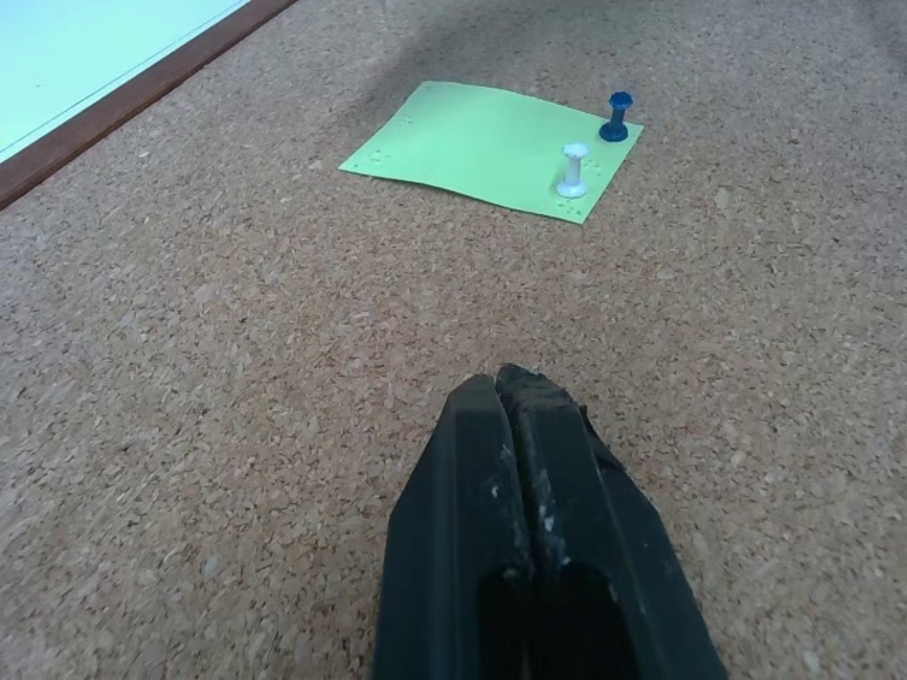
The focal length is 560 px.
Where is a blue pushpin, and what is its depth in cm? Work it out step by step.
Location: (617, 115)
Edge pixels: (612, 142), (620, 90)
Size in pixels = √((620 − 612)² + (142 − 90)²) = 53 px
Real size ≈ 1.4 cm
Depth = focal length × real size / size in pixels = 560 × 1.4 / 53 = 14.8 cm
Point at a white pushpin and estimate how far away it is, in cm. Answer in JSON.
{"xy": [573, 167], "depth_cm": 14.1}
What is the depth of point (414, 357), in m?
0.115
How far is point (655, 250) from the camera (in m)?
0.130
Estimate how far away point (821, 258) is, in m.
0.124
